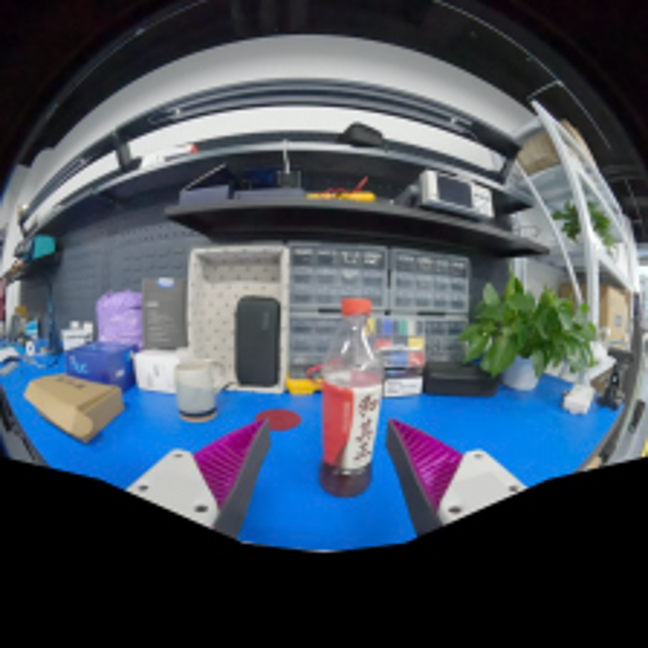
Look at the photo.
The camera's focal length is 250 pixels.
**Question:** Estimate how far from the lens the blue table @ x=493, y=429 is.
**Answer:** Roughly 14.9 in

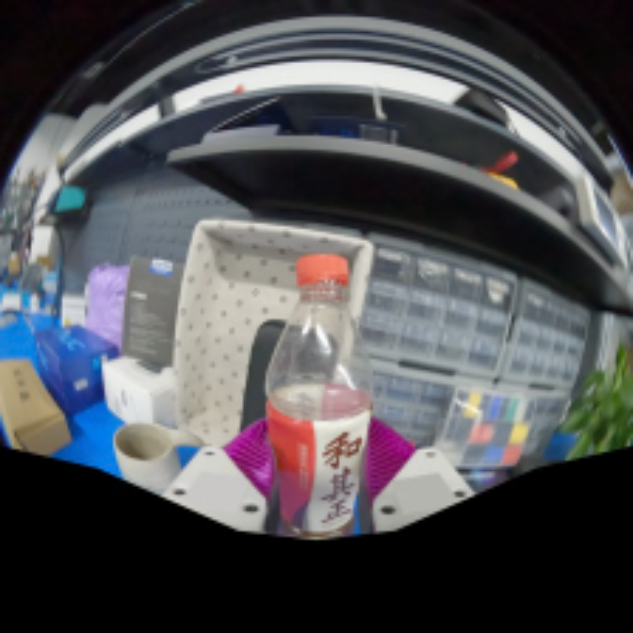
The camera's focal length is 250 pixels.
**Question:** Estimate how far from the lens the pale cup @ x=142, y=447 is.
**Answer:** Roughly 7.8 in

